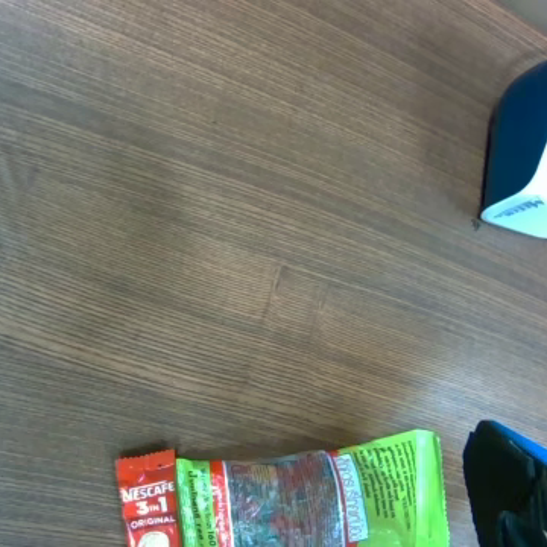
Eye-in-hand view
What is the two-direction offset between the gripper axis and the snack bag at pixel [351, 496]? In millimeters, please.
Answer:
Right: 75 millimeters, down: 169 millimeters
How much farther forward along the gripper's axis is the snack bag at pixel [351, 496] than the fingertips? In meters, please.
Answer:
Around 0.130 meters
